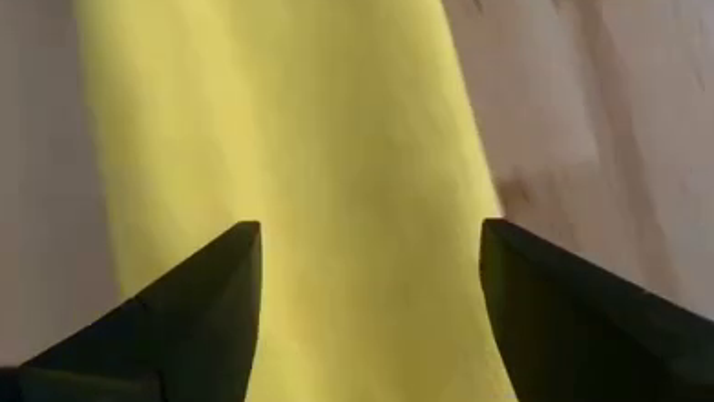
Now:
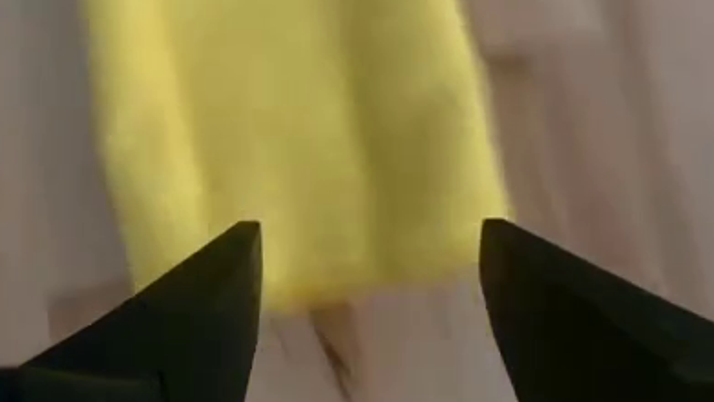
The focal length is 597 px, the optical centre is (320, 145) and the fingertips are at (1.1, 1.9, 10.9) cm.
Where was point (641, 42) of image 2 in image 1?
[637, 167]
